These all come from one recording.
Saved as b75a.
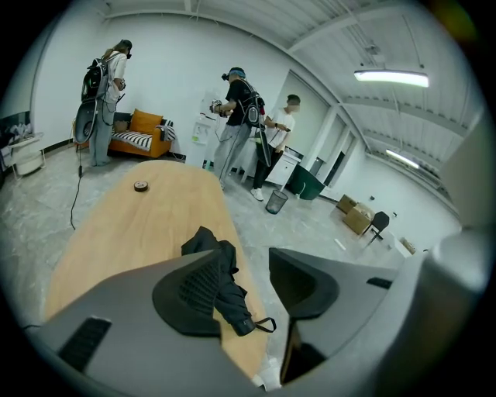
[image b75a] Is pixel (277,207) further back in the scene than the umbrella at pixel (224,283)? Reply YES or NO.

YES

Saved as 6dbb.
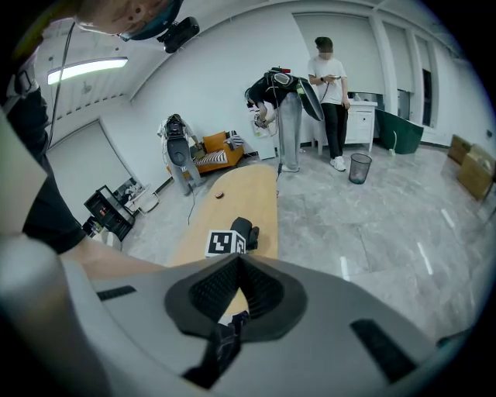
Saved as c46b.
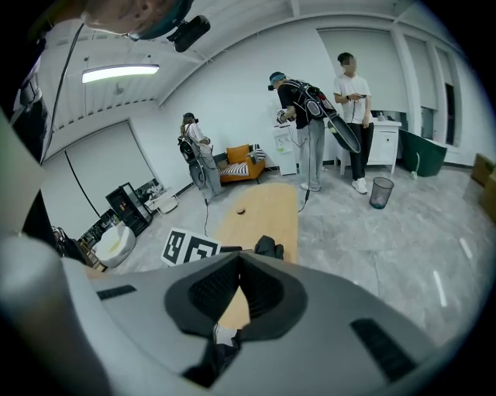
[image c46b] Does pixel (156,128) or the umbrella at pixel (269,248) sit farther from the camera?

pixel (156,128)

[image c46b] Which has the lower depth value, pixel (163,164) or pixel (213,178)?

pixel (213,178)

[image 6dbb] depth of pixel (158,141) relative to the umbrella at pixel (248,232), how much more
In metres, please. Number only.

2.03

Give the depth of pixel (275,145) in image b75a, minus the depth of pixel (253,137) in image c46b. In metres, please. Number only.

-0.49

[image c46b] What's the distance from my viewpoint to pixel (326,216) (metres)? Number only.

1.00

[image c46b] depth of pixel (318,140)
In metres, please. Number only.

1.07

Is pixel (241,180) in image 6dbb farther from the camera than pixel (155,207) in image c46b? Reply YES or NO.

NO

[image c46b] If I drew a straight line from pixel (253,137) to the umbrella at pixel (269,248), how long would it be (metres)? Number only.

2.17

